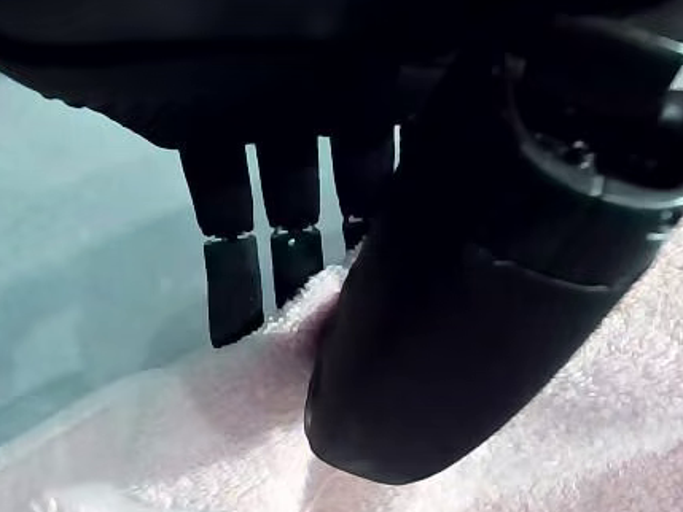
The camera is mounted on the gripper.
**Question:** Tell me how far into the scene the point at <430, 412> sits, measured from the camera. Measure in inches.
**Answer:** Roughly 2.7 inches.

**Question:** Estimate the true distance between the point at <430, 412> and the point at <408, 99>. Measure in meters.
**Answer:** Around 0.046 meters.

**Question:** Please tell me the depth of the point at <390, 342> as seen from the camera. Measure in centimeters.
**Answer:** Depth: 6.5 centimeters.

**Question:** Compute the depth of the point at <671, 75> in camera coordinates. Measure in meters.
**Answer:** It's 0.046 meters away.

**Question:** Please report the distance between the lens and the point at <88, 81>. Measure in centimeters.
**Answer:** Its depth is about 6.9 centimeters.

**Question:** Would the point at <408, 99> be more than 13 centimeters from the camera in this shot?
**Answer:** Nope

